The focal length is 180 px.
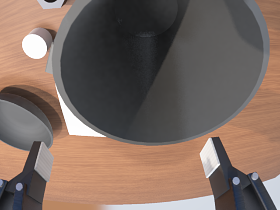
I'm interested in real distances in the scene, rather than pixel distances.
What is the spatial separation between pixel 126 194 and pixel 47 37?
1.631ft

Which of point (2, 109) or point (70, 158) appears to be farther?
point (70, 158)

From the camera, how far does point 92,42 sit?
8.5cm

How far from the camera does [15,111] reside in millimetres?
205

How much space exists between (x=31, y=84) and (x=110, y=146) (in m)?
0.157

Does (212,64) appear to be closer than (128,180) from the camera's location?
Yes

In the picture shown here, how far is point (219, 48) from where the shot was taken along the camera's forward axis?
8.5cm

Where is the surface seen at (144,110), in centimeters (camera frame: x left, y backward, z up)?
(-0.3, -9.9, -0.3)

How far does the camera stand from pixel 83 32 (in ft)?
0.220

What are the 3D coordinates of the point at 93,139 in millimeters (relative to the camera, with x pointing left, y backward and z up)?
(71, -264, -53)

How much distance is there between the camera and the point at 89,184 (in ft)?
1.400

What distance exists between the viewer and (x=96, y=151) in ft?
0.964

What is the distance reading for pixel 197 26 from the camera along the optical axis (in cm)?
10.4

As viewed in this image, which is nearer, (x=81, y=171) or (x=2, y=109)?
(x=2, y=109)

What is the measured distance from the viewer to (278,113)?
0.244 meters

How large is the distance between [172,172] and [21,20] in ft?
1.278

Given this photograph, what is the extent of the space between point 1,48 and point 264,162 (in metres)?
0.621
